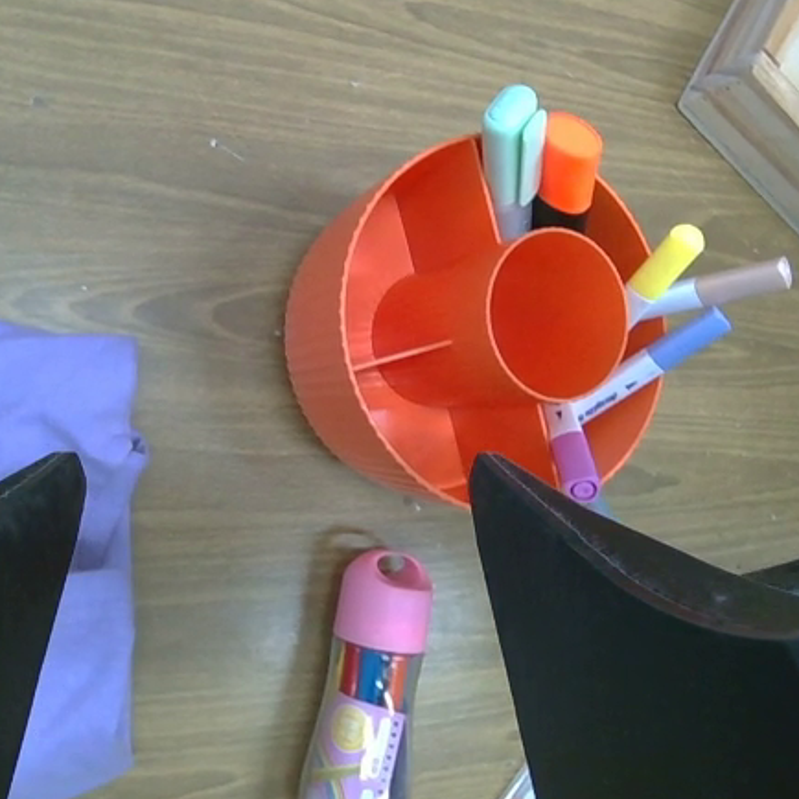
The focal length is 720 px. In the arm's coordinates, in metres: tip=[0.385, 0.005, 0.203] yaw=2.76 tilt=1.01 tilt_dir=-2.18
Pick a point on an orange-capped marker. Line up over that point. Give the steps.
Orange-capped marker: pixel (571, 153)
Spot straight below the gripper: (152, 458)
Error right in the image ≈ 0.131 m
Error up in the image ≈ 0.111 m
Image right, in the arm's axes = (cos(yaw), sin(yaw)) = (cos(2.76), sin(2.76)) = (-0.928, 0.372)
Image up, in the arm's axes = (-sin(yaw), cos(yaw)) = (-0.372, -0.928)
Move = error right × image right + error up × image up = 0.131 × (-0.928, 0.372) + 0.111 × (-0.372, -0.928) = (-0.163, -0.054) m
Target = tip + move = (0.385, 0.005) + (-0.163, -0.054) = (0.222, -0.049) m
Length of the move = √((-0.163)² + (-0.054)²) = 0.172 m
Already lined up (within 0.02 m)? 0.172 ≥ 0.02, so no
